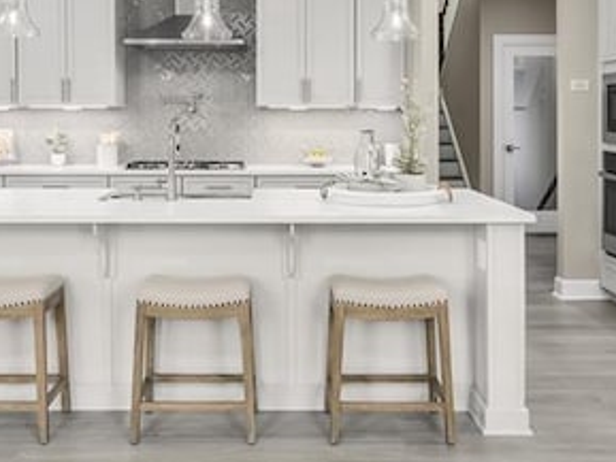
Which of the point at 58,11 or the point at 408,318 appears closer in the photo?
the point at 408,318

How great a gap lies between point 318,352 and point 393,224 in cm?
67

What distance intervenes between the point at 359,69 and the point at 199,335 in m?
3.06

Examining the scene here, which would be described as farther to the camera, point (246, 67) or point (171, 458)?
point (246, 67)

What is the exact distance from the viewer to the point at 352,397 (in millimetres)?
3551

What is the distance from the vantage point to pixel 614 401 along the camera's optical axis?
3.79 metres

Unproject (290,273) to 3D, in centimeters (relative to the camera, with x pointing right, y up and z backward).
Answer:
(-8, -18, -349)

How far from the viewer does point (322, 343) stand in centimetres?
355

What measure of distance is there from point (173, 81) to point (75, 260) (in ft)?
10.1

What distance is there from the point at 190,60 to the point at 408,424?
375 centimetres

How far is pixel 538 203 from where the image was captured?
885cm

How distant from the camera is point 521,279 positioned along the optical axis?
3334 mm

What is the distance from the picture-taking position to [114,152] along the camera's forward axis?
6.14 m

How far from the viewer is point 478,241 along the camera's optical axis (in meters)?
3.46

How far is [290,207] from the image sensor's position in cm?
338

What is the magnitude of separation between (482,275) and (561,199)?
2.62m

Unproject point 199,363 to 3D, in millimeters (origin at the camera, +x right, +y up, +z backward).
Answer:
(-462, -553, -3513)

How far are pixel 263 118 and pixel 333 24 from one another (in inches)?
36.4

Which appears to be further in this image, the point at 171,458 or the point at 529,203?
the point at 529,203

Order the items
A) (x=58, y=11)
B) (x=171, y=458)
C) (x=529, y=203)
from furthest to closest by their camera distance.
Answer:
(x=529, y=203) → (x=58, y=11) → (x=171, y=458)

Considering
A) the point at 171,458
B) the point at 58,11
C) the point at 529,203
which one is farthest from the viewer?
the point at 529,203

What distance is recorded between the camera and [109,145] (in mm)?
6123

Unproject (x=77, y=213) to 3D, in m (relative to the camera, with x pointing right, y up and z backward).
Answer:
(-0.90, 0.07, -3.17)
